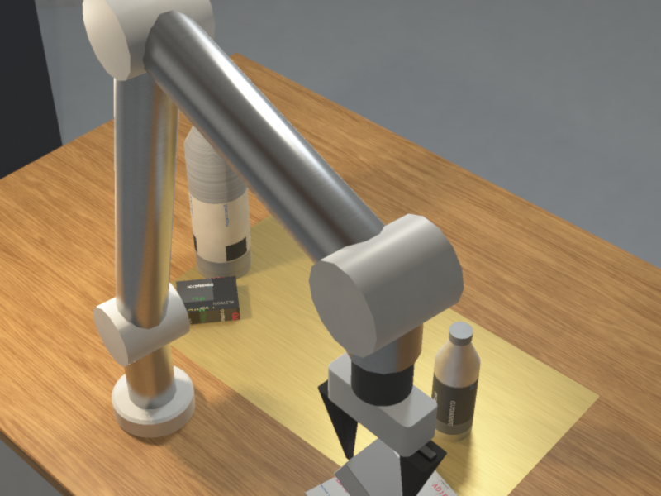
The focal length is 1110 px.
the bottle near [216, 212] distance from viewpoint (m) ... 1.64
the box near [210, 299] distance from viewpoint (m) ... 1.66
the point at [462, 54] distance from viewpoint (m) ... 3.70
the point at [271, 68] distance from viewpoint (m) ... 3.63
the point at [345, 363] distance from viewpoint (m) ... 0.99
the point at [448, 422] distance from viewpoint (m) ... 1.47
nearer to lens (the point at [308, 441] / the point at [474, 227]) ... point at [308, 441]
